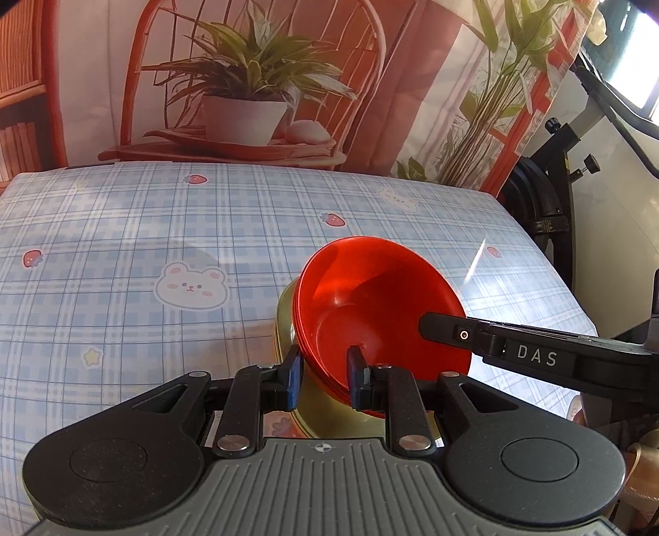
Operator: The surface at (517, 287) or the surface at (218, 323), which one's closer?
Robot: surface at (218, 323)
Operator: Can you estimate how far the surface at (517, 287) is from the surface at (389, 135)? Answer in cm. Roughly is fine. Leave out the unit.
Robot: 37
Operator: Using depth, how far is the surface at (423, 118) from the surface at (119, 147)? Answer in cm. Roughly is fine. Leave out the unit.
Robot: 57
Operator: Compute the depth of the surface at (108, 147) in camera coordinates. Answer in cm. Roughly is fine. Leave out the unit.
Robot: 39
